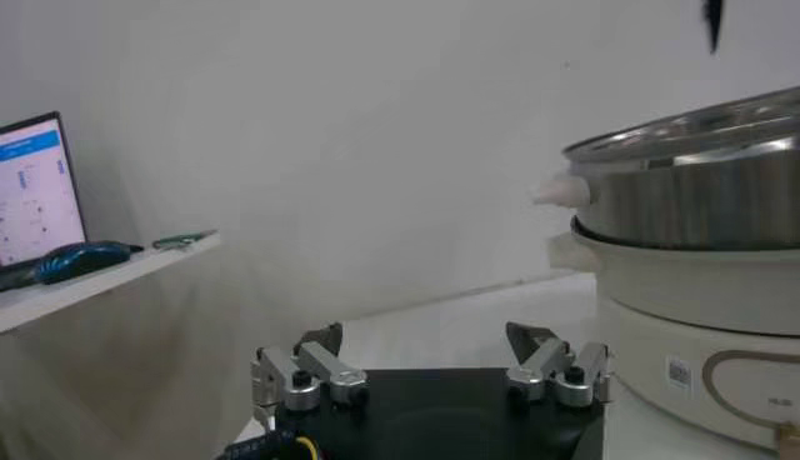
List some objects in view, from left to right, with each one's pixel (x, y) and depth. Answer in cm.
laptop: [40, 213]; 70.7 cm
black computer mouse: [71, 260]; 49.0 cm
white electric cooker: [686, 225]; 26.2 cm
stainless steel steamer pot: [724, 176]; 23.9 cm

